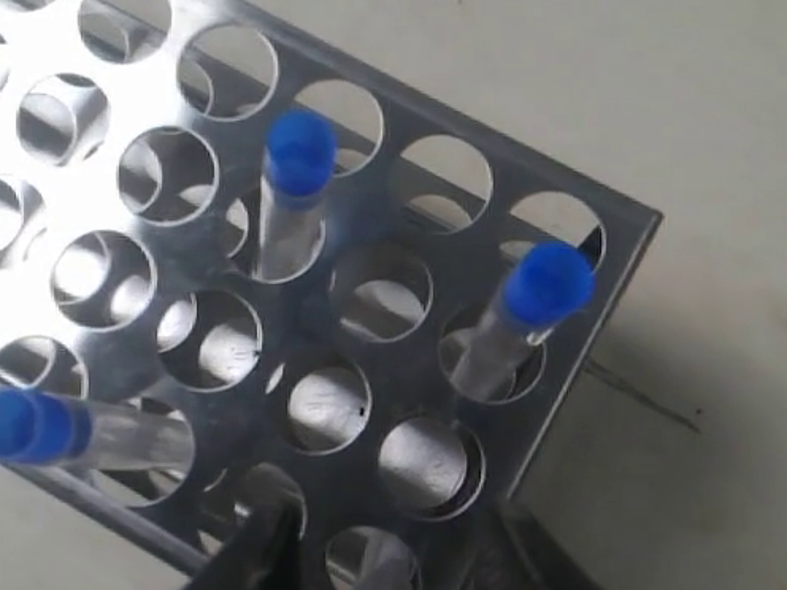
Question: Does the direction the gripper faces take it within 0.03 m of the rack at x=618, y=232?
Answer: No

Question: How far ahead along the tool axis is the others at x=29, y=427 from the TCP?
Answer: 1.0 cm

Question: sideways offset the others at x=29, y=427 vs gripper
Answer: 5.6 cm to the left

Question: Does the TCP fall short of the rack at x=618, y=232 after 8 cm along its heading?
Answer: No

